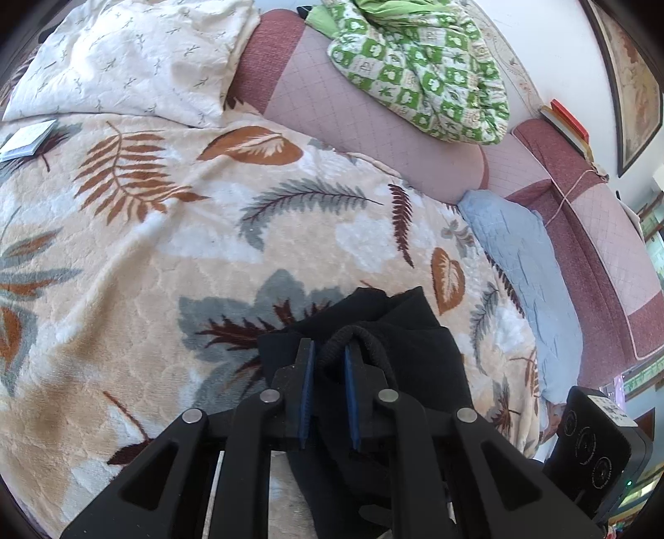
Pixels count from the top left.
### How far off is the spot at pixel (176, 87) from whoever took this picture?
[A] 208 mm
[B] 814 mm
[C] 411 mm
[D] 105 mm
[A]

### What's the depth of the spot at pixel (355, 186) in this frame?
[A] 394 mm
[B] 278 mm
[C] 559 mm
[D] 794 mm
[A]

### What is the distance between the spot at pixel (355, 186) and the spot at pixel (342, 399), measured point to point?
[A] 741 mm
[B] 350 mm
[B]

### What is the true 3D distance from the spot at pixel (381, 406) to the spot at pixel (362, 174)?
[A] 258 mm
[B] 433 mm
[B]

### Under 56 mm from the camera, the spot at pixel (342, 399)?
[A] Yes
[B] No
[B]

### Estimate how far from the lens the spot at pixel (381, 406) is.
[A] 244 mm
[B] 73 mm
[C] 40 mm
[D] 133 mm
[B]

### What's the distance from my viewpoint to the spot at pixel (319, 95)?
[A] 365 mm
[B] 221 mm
[A]

